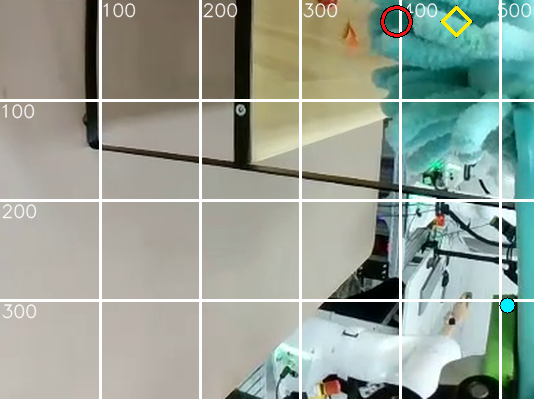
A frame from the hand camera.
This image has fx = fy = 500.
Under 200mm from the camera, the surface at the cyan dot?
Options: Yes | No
Yes
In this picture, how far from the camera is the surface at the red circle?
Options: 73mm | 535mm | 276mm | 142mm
142mm
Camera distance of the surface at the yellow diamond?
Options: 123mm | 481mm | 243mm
123mm
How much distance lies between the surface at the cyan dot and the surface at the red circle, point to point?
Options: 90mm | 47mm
90mm
